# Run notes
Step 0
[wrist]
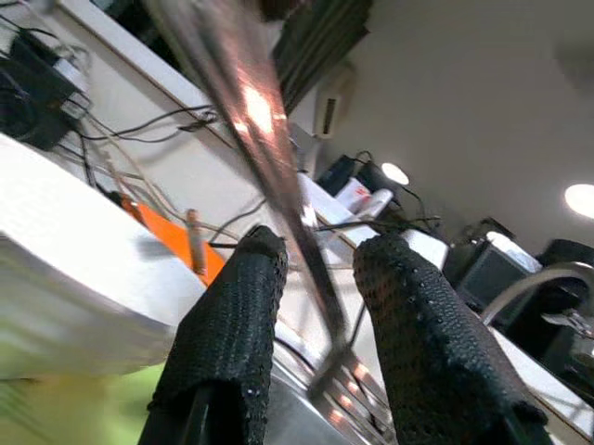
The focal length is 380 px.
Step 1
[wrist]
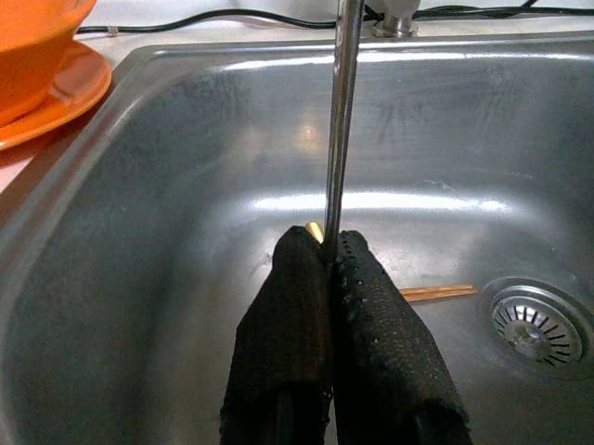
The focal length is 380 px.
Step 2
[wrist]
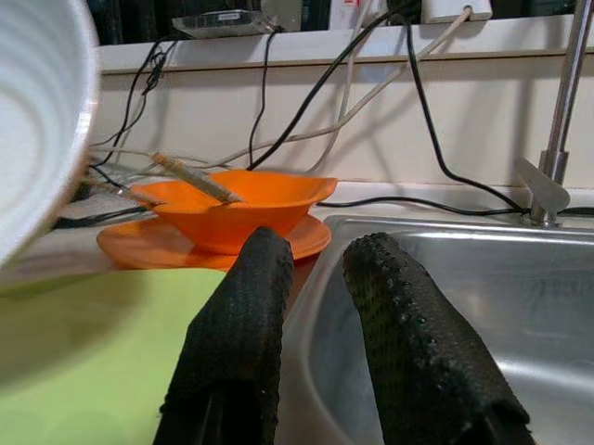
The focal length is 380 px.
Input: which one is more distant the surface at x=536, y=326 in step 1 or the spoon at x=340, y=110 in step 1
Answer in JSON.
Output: {"value": "surface at x=536, y=326 in step 1"}
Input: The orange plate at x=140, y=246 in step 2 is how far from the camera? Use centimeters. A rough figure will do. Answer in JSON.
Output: {"value_cm": 37}
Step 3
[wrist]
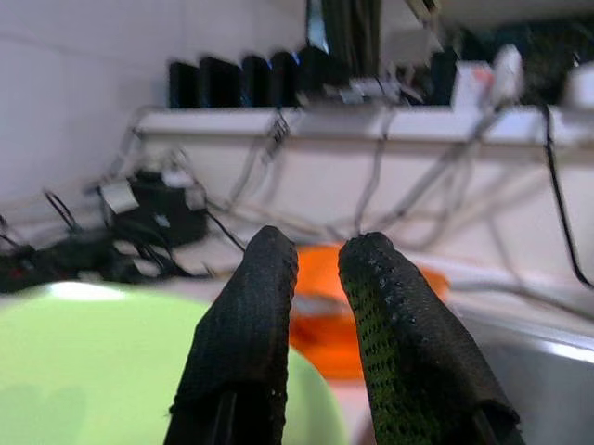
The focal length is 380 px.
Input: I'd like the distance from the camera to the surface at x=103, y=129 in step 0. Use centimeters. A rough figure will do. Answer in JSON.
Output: {"value_cm": 62}
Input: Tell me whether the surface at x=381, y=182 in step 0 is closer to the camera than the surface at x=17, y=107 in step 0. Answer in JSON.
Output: {"value": false}
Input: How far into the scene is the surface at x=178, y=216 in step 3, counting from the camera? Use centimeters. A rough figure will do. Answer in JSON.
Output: {"value_cm": 64}
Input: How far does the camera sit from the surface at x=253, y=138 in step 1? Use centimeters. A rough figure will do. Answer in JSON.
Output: {"value_cm": 38}
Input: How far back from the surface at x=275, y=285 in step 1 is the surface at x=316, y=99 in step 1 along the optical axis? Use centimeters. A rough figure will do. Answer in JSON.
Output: {"value_cm": 29}
